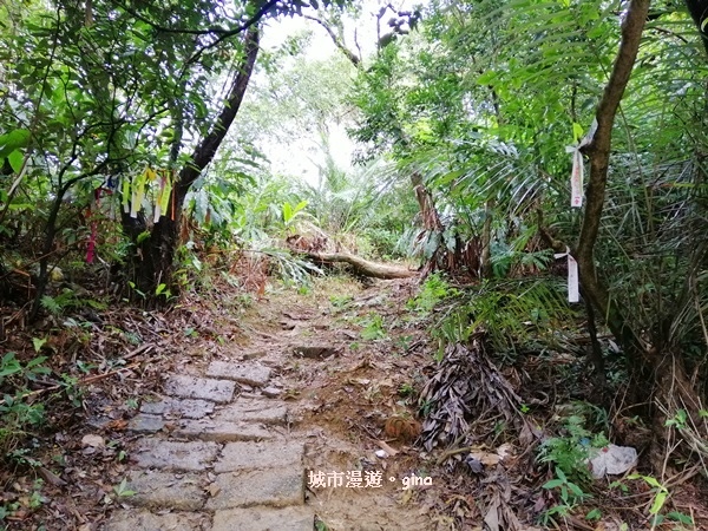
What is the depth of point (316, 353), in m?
4.005
